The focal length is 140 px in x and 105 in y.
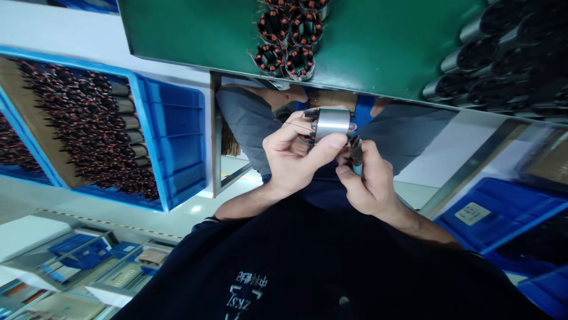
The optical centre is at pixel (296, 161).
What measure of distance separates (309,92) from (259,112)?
649mm

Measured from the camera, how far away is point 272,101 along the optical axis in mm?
544

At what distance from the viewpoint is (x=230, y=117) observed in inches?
15.92

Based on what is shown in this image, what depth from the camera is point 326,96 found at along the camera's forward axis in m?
0.893

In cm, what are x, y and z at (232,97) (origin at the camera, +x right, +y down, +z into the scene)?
(-17.4, -23.1, 38.0)

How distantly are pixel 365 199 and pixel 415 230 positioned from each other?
157 millimetres

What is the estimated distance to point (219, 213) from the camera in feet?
1.018

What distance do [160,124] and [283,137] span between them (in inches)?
13.45

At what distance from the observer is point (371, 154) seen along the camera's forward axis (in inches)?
6.17

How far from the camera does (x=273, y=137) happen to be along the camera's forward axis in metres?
0.158

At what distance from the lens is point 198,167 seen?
508 mm

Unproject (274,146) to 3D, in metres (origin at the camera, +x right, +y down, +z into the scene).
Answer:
(-0.025, -0.024, 0.160)

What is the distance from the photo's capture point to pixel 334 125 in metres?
0.118

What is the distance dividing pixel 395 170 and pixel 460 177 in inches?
10.34

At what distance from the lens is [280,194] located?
0.195m

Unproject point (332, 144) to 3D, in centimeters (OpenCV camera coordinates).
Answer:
(3.0, -1.9, 11.6)

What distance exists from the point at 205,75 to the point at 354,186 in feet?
1.661

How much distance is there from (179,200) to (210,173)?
14.7 cm
